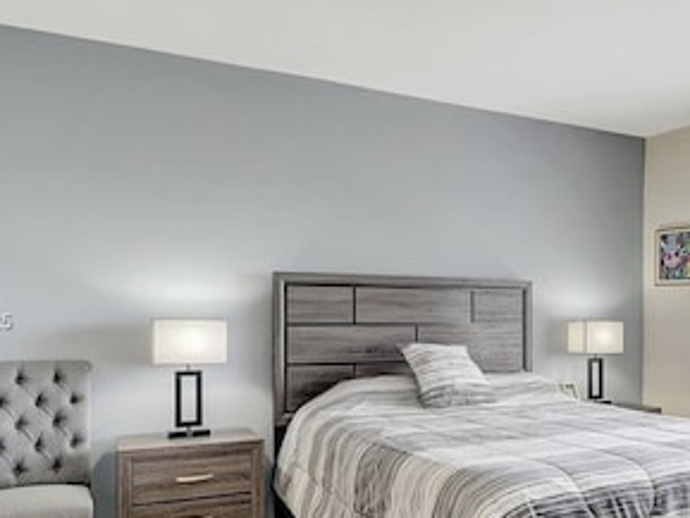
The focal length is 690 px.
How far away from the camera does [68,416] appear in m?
3.53

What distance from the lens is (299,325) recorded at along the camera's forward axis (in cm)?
404

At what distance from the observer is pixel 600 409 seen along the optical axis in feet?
11.5

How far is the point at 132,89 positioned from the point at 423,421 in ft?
7.47

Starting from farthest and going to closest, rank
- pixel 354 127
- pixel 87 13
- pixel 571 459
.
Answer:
1. pixel 354 127
2. pixel 87 13
3. pixel 571 459

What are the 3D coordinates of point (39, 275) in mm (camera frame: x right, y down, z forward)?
(-1458, 103, 3724)

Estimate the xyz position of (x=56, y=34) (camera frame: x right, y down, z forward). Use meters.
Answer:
(-1.37, -1.08, 3.82)

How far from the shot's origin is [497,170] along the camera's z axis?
184 inches

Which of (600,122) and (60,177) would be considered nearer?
(60,177)

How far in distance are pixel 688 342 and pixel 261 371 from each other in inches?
116

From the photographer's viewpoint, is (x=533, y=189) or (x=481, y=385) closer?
(x=481, y=385)

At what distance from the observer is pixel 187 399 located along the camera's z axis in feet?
12.7

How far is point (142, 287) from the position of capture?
3864 mm

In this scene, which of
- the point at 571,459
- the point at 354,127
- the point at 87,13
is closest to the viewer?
the point at 571,459

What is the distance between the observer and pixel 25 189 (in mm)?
3728

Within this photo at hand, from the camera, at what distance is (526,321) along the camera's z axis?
15.0 ft

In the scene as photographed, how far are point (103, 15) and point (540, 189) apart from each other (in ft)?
9.26

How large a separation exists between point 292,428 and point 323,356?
48 centimetres

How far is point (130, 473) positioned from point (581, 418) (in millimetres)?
2134

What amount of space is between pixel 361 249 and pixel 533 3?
70.4 inches

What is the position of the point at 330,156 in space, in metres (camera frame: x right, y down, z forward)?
(-0.06, -0.60, 4.26)

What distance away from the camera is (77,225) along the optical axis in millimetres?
3790

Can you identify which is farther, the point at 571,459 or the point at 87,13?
the point at 87,13
